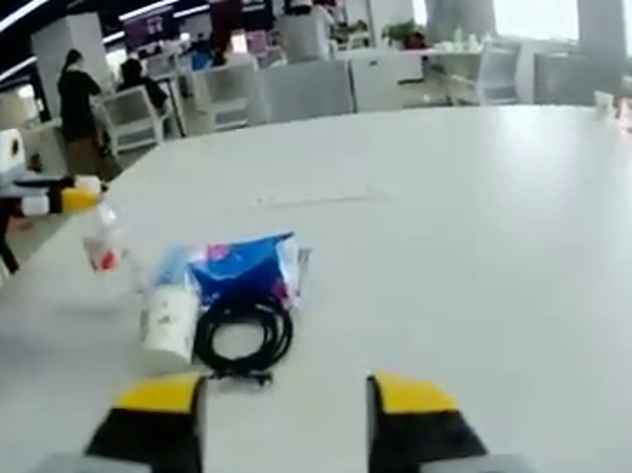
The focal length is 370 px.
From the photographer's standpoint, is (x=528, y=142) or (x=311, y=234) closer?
(x=311, y=234)

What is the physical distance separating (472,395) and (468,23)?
536.3 centimetres

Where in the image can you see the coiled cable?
[241,337]

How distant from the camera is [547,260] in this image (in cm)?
42.0

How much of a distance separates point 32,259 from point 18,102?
5633 mm

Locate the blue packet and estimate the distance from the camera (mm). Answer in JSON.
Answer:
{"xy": [238, 266], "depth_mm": 442}

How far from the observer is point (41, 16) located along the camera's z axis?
391.8 cm

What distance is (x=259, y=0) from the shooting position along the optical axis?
2920 millimetres

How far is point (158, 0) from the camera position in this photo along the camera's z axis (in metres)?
4.875

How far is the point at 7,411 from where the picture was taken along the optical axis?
0.288 metres

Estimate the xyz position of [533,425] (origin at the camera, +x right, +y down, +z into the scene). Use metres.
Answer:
(0.192, 0.164, 0.246)

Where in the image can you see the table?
(631,205)

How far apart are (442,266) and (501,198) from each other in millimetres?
224

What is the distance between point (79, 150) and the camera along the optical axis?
317.9cm

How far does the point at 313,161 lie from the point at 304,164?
0.091 ft

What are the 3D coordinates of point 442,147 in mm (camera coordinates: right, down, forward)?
(297, -202, 798)

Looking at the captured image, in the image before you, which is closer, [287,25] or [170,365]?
[170,365]

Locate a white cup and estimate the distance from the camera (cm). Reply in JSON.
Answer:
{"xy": [170, 318], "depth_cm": 34.4}

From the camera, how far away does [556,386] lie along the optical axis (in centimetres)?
27.0

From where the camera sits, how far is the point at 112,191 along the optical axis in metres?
0.877

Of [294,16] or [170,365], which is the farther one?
[294,16]
